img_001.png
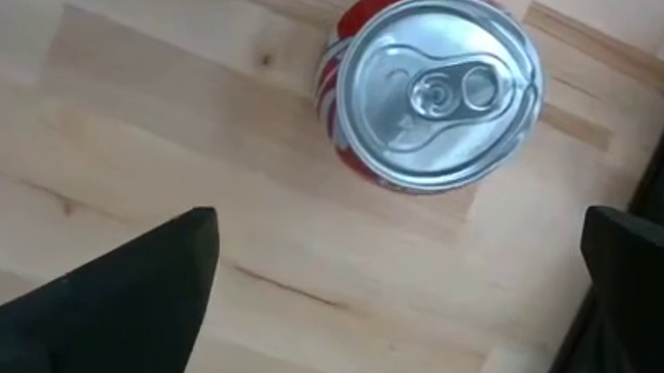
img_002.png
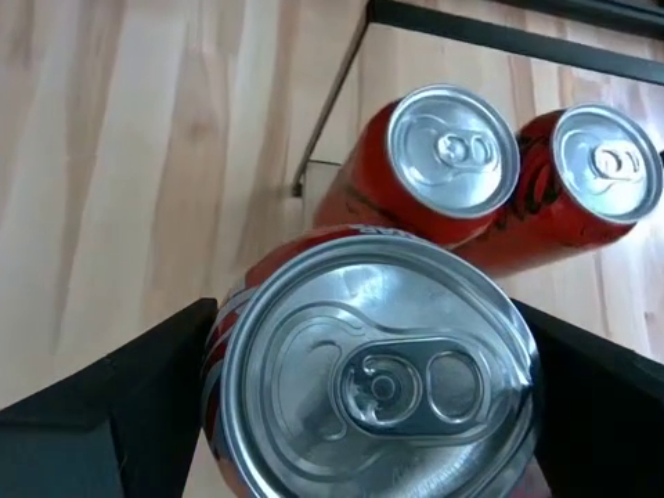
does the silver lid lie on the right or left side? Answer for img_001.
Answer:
right
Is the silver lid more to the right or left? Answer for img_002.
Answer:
right
